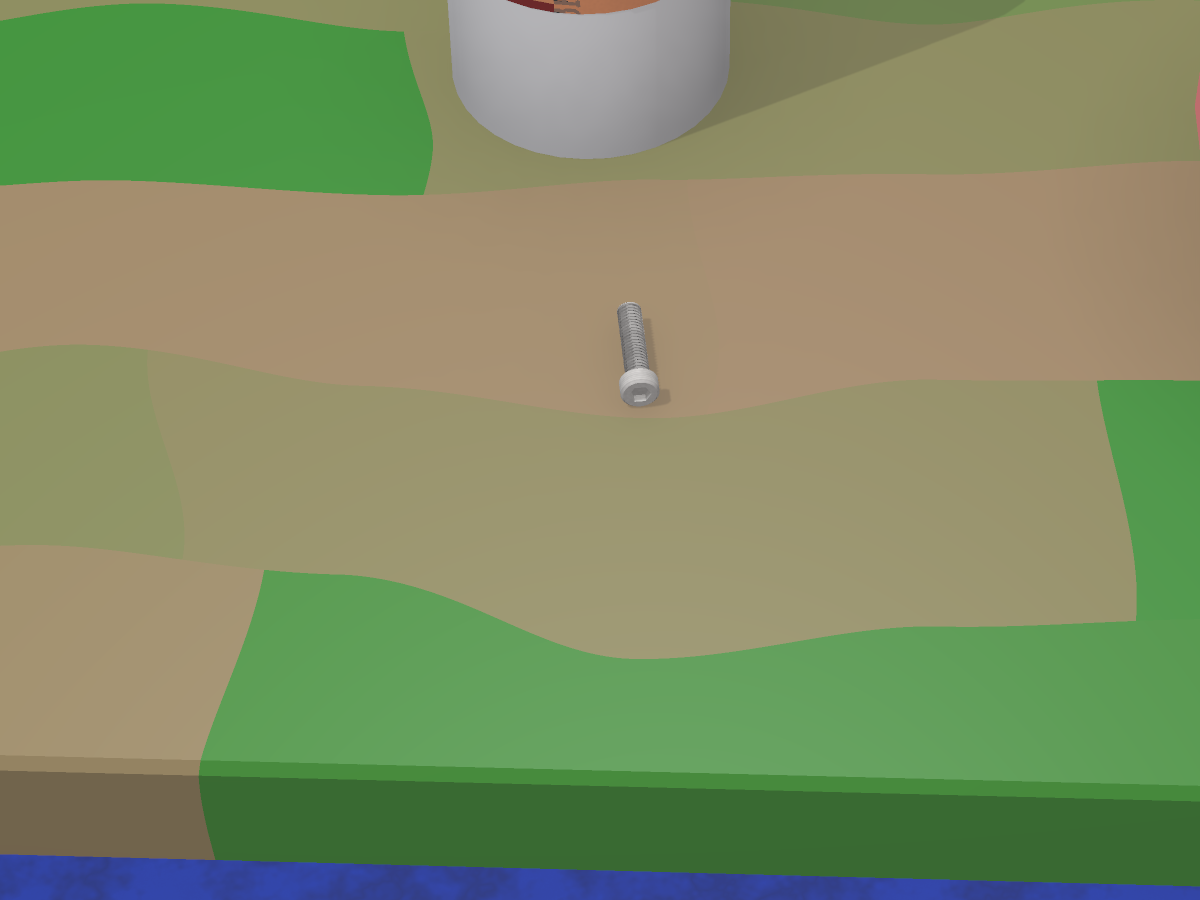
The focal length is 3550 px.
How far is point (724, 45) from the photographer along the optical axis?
2.470ft

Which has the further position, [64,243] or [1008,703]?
[64,243]

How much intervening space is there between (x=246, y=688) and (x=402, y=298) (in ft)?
0.340

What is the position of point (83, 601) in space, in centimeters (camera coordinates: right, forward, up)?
(-9.7, 66.9, -2.9)

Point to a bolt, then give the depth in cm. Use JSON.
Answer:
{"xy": [635, 358], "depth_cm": 70.1}

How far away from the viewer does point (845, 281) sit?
2.370 feet

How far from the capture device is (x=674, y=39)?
0.731 metres

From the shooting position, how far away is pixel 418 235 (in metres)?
0.734

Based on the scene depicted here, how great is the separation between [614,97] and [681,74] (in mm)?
15

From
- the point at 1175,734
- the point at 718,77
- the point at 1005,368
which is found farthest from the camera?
the point at 718,77

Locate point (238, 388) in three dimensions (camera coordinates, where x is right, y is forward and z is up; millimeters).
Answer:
(-72, 705, 12)

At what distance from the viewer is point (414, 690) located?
65.3cm

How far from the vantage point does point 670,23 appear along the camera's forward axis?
28.64 inches

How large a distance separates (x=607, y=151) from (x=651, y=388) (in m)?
0.072

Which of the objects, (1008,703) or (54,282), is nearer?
(1008,703)

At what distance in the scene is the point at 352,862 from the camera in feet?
2.170

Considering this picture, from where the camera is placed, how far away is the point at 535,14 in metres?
0.721

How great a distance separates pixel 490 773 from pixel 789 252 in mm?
144
